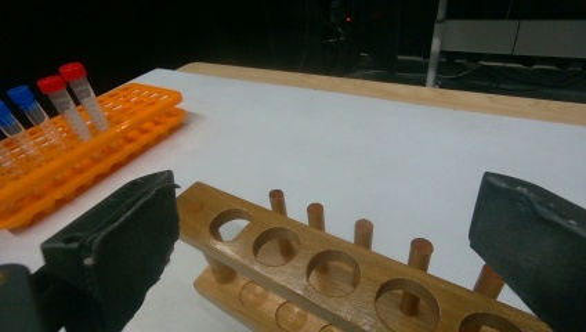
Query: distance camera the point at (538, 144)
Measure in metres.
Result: I'd estimate 0.304 metres.
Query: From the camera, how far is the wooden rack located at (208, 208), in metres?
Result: That's 0.169 metres.
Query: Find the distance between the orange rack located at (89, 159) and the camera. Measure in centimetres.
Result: Approximately 34.2 centimetres.
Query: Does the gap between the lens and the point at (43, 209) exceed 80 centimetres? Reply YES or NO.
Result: NO
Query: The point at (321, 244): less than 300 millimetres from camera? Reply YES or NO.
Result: YES
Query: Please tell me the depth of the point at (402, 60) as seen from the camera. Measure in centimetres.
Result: The camera is 211.6 centimetres from the point at (402, 60).
